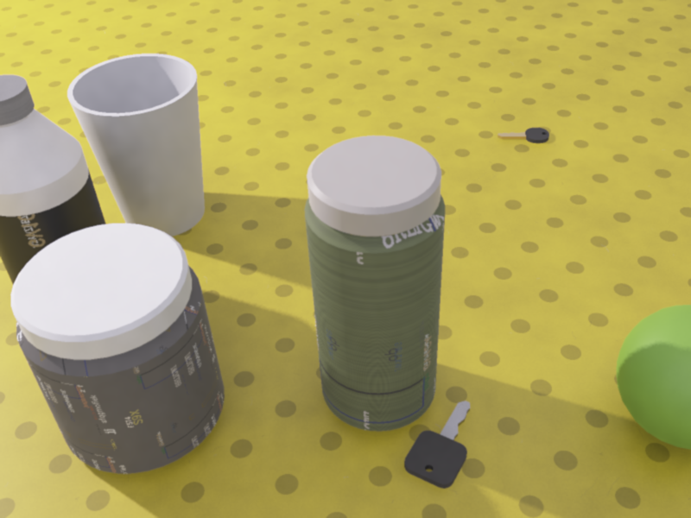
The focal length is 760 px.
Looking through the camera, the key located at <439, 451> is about 38.0cm away.
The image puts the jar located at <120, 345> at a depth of 32.5cm.
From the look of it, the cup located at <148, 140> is 46.3cm from the camera.
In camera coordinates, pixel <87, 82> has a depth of 49.1cm.
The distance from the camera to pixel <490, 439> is 38.9cm.
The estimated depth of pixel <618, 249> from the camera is 49.4cm.
